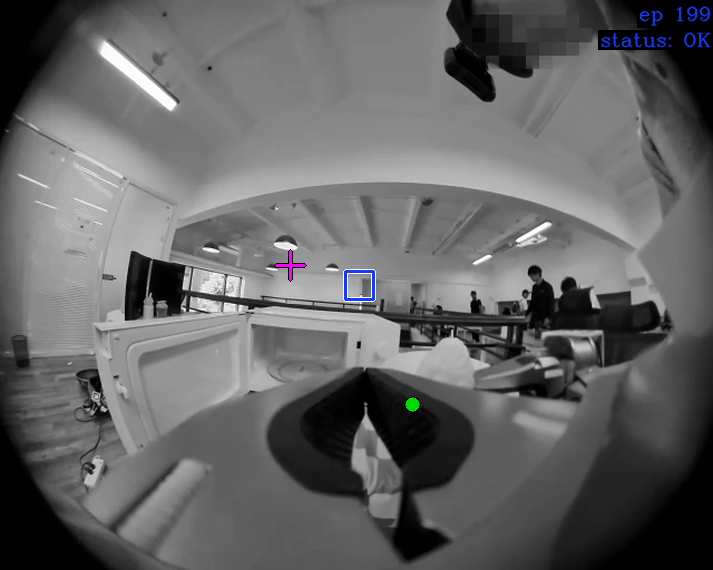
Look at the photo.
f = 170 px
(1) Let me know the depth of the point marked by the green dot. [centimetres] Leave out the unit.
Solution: 6
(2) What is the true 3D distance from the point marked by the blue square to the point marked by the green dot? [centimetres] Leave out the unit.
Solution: 438
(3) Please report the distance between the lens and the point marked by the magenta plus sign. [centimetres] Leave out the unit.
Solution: 473
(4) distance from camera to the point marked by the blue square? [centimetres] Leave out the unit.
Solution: 444
